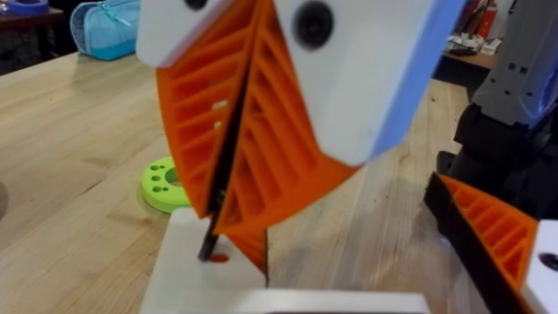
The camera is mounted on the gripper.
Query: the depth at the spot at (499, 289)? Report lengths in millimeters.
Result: approx. 174 millimeters
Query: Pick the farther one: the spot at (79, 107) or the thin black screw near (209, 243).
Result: the spot at (79, 107)
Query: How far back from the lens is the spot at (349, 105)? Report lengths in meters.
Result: approx. 0.087 meters
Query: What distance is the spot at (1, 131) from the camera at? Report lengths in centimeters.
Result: approx. 45.2 centimeters
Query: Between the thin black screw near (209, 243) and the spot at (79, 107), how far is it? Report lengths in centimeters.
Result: approx. 48.4 centimeters
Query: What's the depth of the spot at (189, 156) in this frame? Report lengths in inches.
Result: approx. 5.0 inches
